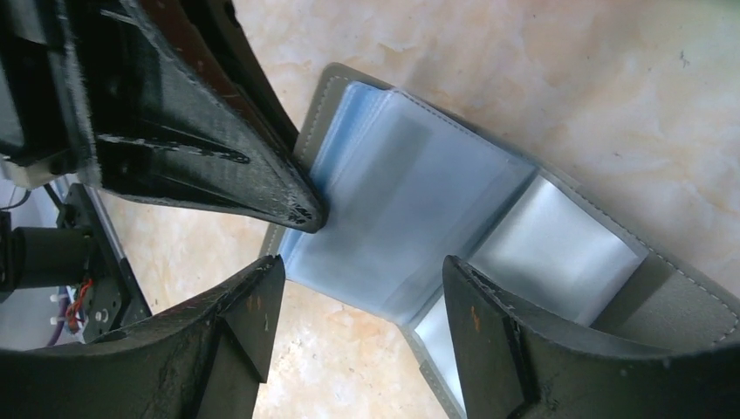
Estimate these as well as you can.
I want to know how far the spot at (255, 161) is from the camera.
13.1 cm
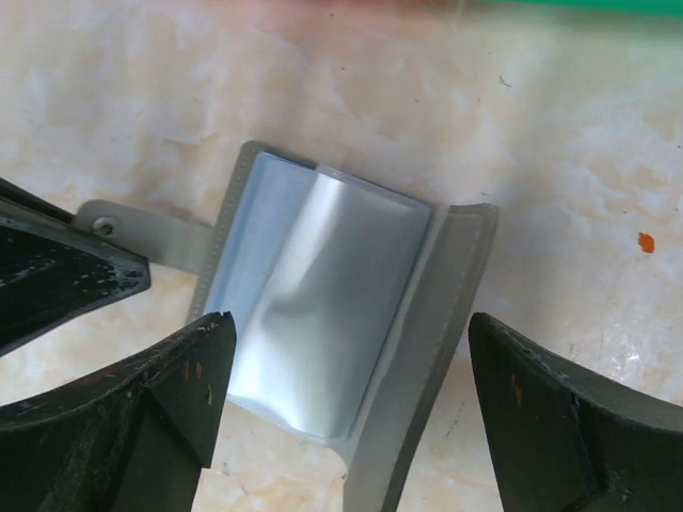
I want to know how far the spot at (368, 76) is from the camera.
18.0 cm
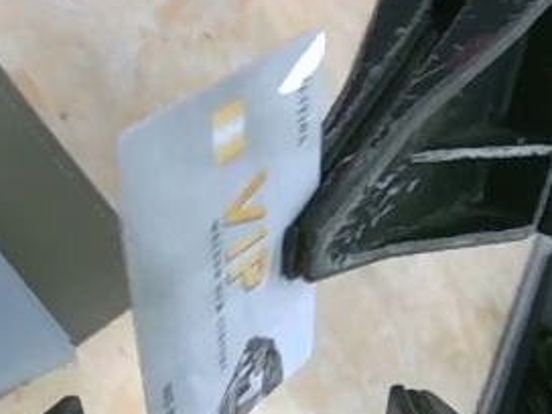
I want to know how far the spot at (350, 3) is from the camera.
54.1 cm
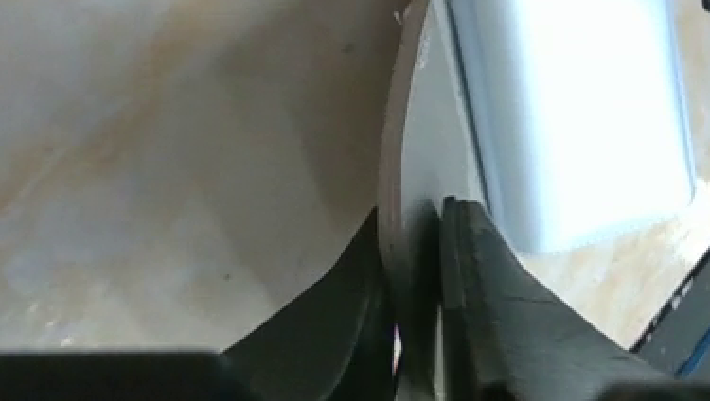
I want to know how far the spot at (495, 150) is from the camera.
18.7 cm
